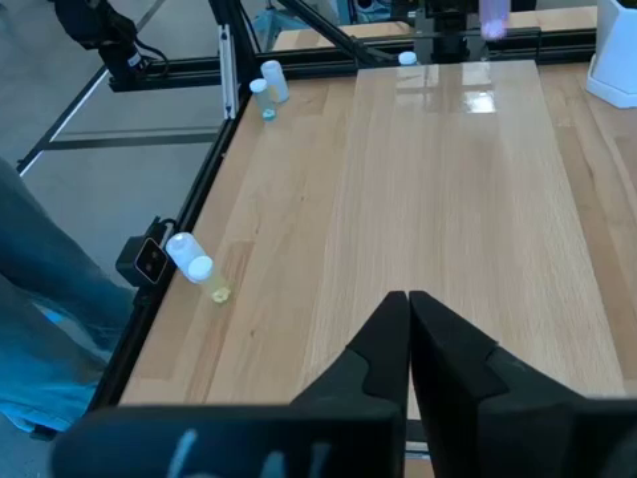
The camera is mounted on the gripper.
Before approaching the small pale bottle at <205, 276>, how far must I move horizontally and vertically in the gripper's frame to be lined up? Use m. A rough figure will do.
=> 0.19 left, 0.14 down
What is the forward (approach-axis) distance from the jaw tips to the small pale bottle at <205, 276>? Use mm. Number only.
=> 319
